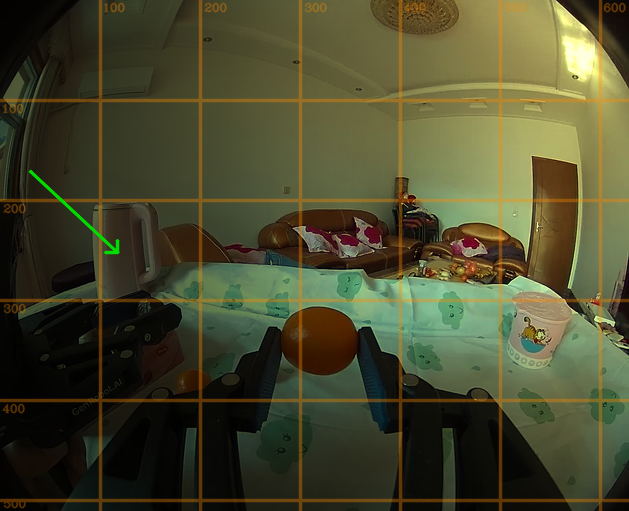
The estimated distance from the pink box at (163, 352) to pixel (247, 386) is 9 inches.
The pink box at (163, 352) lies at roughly 9 inches from the camera.
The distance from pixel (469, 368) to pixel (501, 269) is 113 inches.
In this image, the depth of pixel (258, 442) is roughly 6 inches.
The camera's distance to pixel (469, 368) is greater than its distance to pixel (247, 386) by 7 inches.
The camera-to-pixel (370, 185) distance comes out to 147 inches.
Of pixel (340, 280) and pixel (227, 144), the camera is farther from pixel (227, 144).
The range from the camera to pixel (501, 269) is 90 inches.
